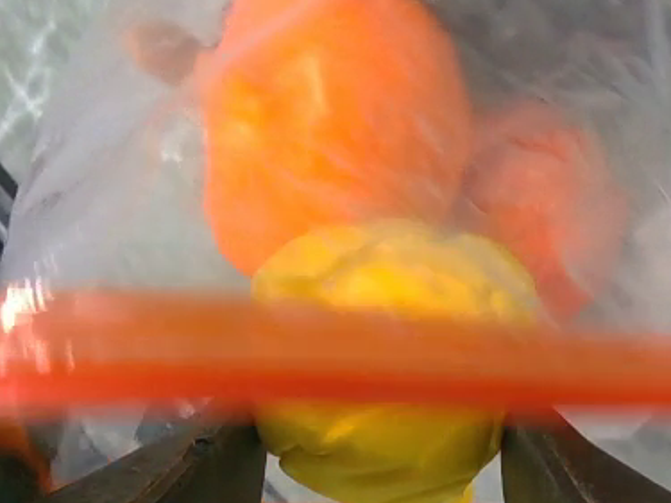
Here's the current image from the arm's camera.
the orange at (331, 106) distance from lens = 6 in
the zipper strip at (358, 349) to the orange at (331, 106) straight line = 3 in
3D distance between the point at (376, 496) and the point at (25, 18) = 15 in
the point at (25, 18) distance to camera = 17 in
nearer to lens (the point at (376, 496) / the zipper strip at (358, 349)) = the zipper strip at (358, 349)
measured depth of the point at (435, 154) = 7 in
